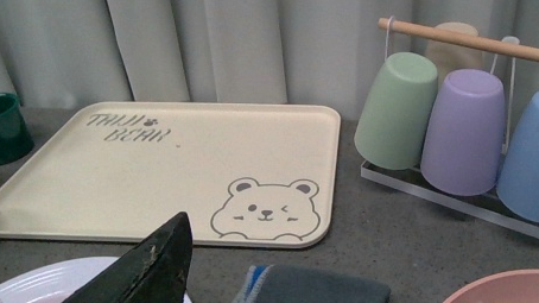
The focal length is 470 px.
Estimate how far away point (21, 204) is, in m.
0.535
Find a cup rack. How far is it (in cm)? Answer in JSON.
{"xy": [486, 207], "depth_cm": 49.8}
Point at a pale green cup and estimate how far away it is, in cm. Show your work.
Pixel: (399, 103)
Opposite edges: (383, 166), (410, 52)
Size in pixels = sqrt((410 - 383)^2 + (166 - 52)^2) = 117 px
Physical size: about 12.4 cm
Distance = focal length * physical size / size in pixels = 470 * 12.4 / 117 = 49.8 cm
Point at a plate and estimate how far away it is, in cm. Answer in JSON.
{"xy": [32, 294], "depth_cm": 40.0}
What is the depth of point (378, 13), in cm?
60.1
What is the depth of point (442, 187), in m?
0.471
